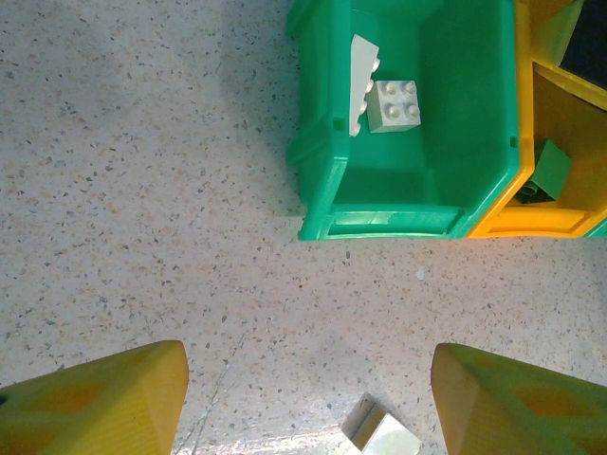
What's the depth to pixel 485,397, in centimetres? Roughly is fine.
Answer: 7
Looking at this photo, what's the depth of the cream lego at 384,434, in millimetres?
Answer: 250
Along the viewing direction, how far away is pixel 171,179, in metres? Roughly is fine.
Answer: 0.23
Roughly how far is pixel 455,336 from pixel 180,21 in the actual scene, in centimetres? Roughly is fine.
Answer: 30
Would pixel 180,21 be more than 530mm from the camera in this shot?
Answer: no
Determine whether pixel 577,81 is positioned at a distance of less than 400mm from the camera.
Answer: yes
